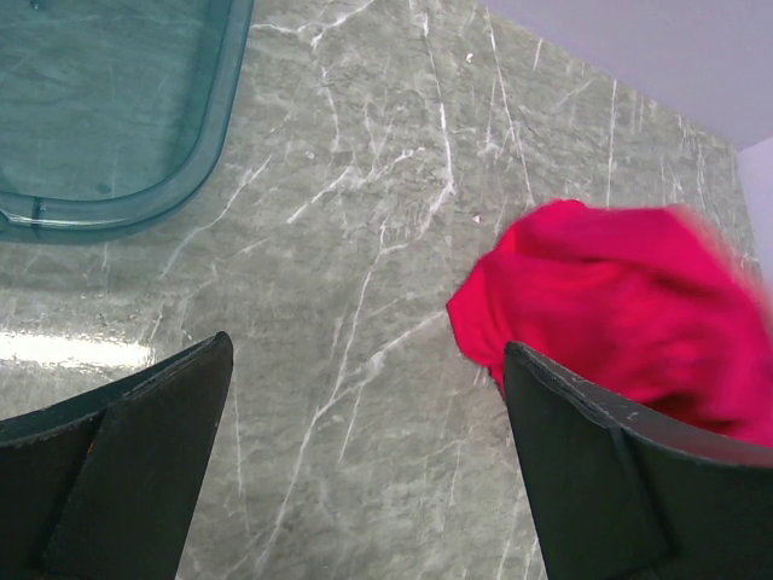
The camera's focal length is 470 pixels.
sideways alignment to the red cloth seen at <621, 295>: right by 19.1 cm
depth to the red cloth seen at <621, 295>: 37.3 cm
